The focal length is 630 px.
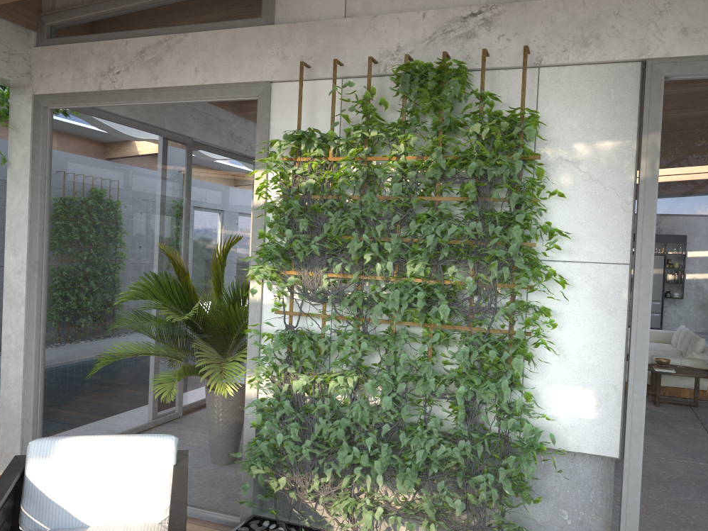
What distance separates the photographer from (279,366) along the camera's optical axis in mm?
3482

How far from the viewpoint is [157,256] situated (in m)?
4.00

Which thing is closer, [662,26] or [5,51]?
[662,26]

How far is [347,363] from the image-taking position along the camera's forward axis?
3393 mm

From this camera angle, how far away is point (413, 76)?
10.4 feet

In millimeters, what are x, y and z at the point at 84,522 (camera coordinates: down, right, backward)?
(1141, -1196, -2794)

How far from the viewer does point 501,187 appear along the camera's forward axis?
120 inches

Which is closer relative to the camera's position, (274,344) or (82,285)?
(274,344)

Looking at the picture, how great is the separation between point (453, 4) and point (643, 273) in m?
1.67

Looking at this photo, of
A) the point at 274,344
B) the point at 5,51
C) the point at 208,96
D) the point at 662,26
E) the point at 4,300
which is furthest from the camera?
the point at 4,300

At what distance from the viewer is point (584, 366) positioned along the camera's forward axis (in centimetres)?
309

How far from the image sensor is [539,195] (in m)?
3.13

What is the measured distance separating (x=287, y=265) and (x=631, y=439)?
1951 millimetres

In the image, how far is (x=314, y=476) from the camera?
11.3ft

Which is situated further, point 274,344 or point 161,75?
point 161,75

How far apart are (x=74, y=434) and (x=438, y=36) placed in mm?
3442

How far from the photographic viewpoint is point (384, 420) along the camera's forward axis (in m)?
3.17

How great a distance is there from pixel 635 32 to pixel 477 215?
1127mm

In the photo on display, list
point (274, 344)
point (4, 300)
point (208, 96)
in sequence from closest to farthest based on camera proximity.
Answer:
1. point (274, 344)
2. point (208, 96)
3. point (4, 300)

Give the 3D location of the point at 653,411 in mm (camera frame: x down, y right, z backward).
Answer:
(697, 1426, -3002)

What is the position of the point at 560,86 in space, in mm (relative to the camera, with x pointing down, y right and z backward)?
(-891, 1022, -3122)

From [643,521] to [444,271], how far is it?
1535 mm

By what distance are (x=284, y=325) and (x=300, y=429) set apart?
0.60 metres
